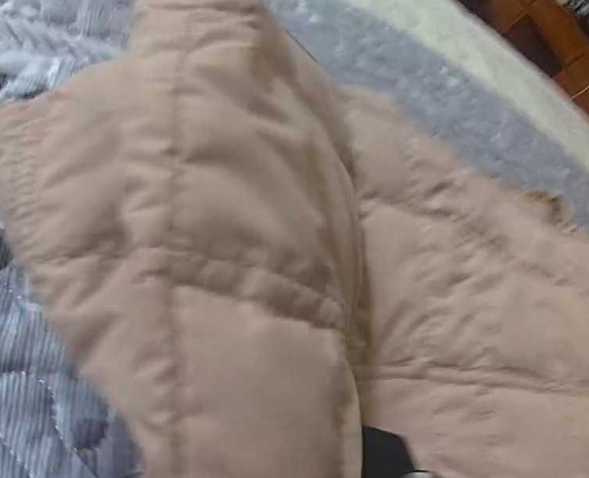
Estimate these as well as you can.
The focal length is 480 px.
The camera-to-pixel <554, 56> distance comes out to 80.4 inches.
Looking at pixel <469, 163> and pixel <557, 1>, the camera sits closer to pixel <469, 163>.
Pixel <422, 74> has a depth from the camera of 12.7 inches.
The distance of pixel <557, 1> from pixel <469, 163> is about 98.1 inches.
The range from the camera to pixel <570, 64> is 76.5 inches.
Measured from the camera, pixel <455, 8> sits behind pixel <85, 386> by 14.9 inches.
